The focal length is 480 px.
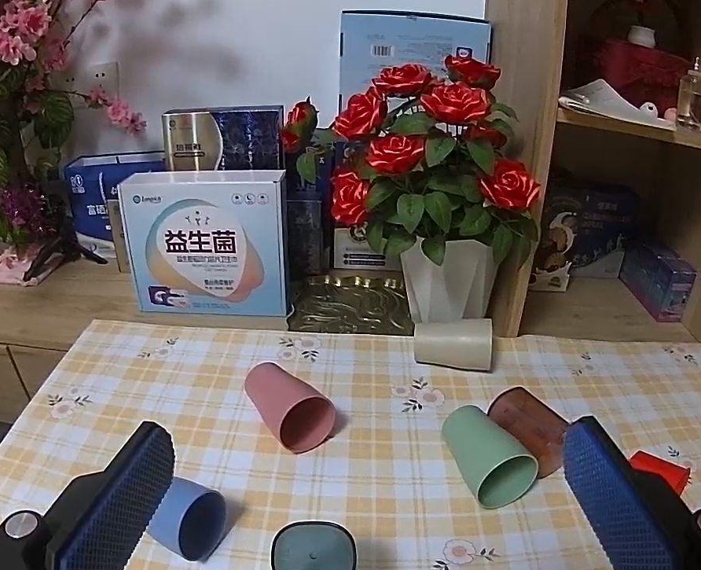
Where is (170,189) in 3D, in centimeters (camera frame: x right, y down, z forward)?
(-27.7, -14.6, 69.7)

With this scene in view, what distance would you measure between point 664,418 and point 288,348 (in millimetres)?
534

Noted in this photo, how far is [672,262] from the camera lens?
773 mm

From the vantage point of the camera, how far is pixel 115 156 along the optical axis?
921 mm

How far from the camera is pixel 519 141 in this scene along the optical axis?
2.075ft

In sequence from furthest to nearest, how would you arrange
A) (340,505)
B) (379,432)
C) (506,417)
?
(379,432) > (506,417) > (340,505)

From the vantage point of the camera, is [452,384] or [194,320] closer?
[452,384]

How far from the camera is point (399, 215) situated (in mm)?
549

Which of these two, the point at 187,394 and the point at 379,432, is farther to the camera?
the point at 187,394

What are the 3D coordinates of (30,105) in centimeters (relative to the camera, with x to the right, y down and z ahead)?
(-65.5, -36.2, 77.8)

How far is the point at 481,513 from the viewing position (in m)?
0.43

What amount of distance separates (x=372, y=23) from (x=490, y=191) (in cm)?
42.4

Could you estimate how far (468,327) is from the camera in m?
0.62

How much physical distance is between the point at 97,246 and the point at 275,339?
1.777 ft

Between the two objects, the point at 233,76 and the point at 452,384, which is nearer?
the point at 452,384

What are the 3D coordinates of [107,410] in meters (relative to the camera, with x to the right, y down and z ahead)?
(-0.305, 0.156, 0.537)

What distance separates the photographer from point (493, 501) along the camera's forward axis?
0.44 metres

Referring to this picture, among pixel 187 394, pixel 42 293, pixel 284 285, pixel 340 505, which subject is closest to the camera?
pixel 340 505

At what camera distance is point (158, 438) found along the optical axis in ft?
0.33

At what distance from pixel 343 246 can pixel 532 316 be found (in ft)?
1.24

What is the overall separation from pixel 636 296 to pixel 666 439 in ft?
1.50

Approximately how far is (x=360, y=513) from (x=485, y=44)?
29.79 inches

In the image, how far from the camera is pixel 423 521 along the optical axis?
424 millimetres
